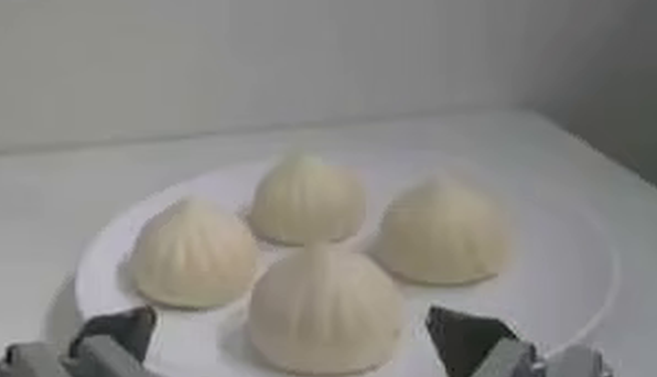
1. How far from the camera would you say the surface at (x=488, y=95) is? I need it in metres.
0.769 meters.
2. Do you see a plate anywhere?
Yep.
